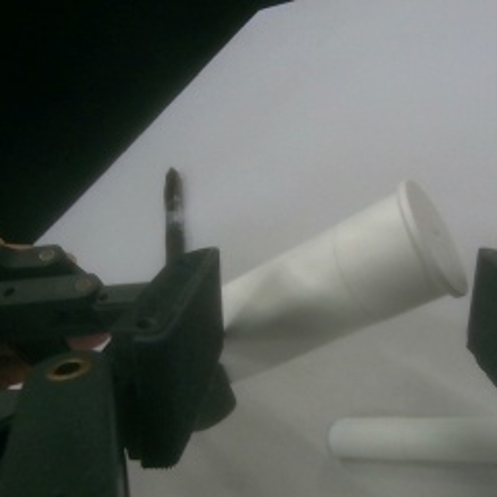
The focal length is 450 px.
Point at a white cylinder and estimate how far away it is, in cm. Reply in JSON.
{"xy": [377, 266], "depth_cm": 9.7}
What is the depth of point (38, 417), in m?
0.054
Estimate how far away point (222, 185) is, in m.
0.330
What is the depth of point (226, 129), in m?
0.387
